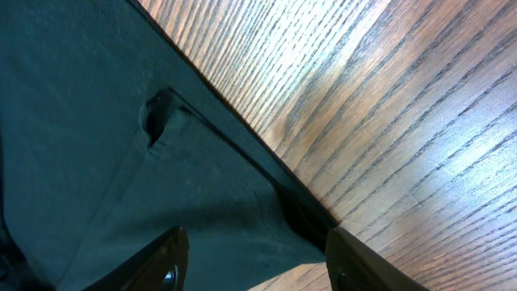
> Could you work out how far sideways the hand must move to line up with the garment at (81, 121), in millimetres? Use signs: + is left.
142
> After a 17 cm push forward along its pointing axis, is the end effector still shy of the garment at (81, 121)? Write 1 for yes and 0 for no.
0
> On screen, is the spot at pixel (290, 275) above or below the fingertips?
below
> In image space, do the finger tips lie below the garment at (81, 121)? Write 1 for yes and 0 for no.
1
